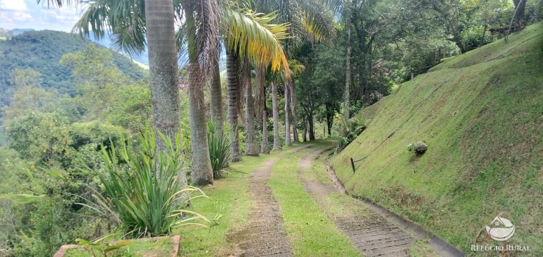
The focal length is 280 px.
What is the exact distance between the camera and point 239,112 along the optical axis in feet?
38.2

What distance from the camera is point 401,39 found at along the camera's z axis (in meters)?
16.7

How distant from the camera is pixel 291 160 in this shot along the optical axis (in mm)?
15211

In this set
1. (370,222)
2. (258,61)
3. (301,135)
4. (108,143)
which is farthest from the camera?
(301,135)

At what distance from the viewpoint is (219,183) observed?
8.15 meters

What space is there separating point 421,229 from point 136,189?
14.6 ft

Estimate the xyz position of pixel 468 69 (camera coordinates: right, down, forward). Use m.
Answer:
(5.88, -1.75, 8.25)

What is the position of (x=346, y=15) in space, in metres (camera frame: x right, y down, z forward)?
(4.88, -7.36, 17.98)

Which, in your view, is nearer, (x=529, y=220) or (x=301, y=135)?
(x=529, y=220)

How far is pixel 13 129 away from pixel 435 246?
16543 mm

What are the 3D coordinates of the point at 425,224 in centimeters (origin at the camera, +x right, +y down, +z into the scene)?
(256, 160, 458)

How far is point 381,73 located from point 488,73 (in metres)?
15.4

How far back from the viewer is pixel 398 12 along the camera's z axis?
11.9 meters

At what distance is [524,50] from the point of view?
6.90 m

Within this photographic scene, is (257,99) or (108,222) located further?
(257,99)

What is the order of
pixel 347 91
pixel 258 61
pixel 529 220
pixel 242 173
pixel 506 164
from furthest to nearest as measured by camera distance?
pixel 347 91 > pixel 242 173 > pixel 258 61 > pixel 506 164 > pixel 529 220

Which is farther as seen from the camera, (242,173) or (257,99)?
(257,99)

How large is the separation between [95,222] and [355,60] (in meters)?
19.3

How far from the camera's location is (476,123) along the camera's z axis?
5391mm

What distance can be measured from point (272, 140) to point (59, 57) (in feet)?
74.2

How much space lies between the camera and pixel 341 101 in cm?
2414

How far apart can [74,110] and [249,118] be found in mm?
16962

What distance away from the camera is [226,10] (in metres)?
6.48
